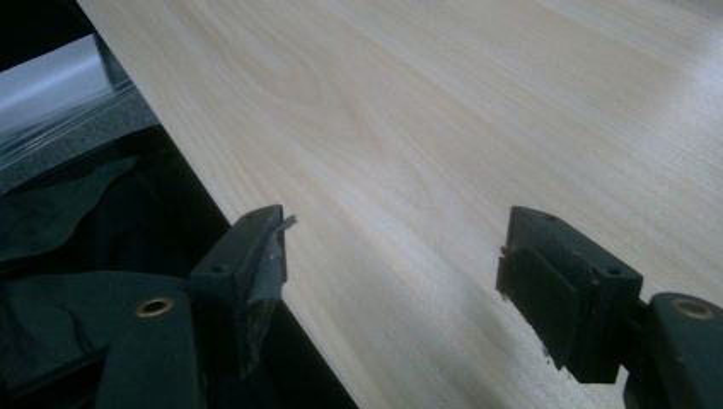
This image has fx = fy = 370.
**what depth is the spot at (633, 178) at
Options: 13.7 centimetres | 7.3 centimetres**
13.7 centimetres

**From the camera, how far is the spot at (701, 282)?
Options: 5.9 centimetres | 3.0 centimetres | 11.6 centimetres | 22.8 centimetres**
11.6 centimetres

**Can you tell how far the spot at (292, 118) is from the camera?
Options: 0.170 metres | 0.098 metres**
0.170 metres

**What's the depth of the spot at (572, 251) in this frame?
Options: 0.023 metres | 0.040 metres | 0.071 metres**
0.071 metres

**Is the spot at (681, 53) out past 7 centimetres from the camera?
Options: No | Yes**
Yes

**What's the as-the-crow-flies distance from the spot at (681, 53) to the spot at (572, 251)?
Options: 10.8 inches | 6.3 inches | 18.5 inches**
6.3 inches

